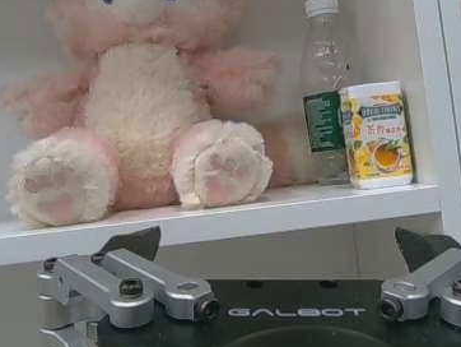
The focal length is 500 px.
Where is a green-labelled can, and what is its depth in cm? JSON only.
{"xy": [375, 133], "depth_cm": 37.8}
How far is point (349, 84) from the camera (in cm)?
45.9
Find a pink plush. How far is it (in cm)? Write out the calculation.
Position in the image: (141, 87)
Edge pixels: (0, 95), (277, 67)
Span in pixels = sqrt((277 - 0)**2 + (95 - 67)**2) = 278 px
Real span ~ 24.7 cm
Depth = focal length * real span / span in pixels = 500 * 24.7 / 278 = 44.4 cm
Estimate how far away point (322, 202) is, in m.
0.338
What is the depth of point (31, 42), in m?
0.559
